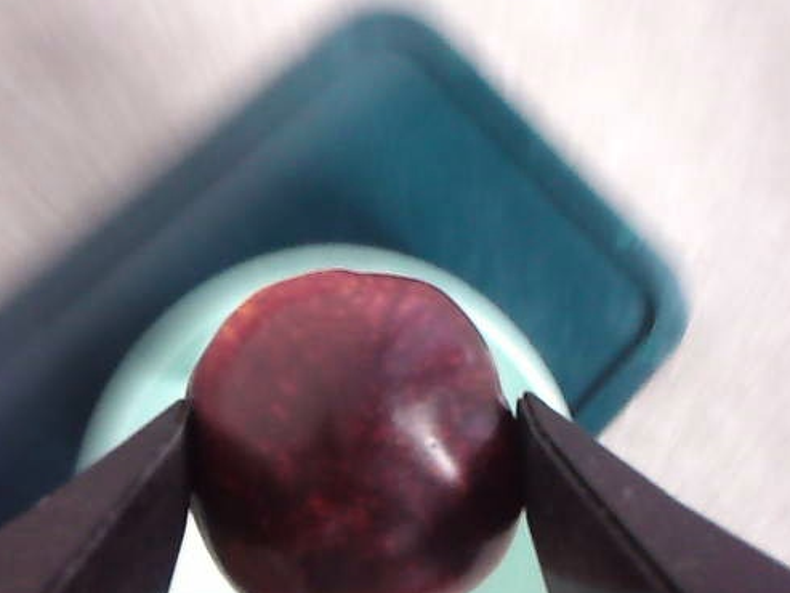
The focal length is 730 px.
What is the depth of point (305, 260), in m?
0.25
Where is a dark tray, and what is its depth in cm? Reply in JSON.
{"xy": [382, 145], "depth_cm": 26.2}
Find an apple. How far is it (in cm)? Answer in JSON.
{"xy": [356, 478], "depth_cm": 10.0}
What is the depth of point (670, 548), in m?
0.08
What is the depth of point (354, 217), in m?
0.26
